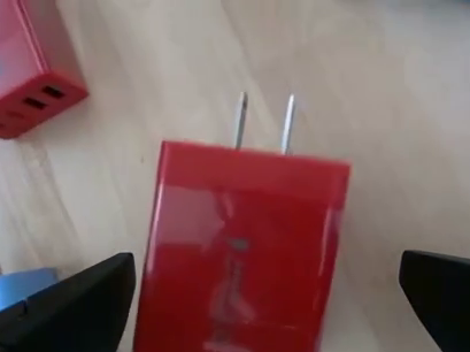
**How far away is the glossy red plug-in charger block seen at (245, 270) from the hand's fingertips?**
Looks like 1.0 in.

